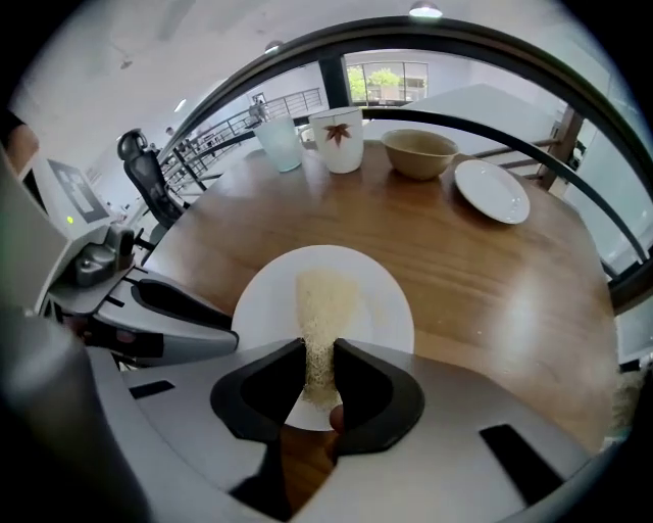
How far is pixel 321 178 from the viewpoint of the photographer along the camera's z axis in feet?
0.797

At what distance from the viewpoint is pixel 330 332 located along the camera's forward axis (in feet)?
0.319

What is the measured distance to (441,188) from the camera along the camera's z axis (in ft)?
0.573

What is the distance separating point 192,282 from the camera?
0.632 ft

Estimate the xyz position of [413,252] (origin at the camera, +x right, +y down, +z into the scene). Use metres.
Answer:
(0.088, -0.011, 0.139)

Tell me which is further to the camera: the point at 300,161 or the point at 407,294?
the point at 300,161

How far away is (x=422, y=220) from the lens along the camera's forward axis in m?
0.155

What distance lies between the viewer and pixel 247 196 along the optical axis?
276mm

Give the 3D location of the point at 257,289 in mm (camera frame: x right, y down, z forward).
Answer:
(-66, 25, 147)

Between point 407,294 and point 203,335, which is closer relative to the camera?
point 203,335

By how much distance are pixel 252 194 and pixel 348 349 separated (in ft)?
1.016

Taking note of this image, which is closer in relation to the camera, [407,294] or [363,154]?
[407,294]

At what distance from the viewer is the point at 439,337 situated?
9.8 cm

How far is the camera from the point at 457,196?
16.2 cm

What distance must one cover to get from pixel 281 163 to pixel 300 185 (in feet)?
0.300

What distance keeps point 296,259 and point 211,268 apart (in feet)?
0.463

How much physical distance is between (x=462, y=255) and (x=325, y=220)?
15.7 cm
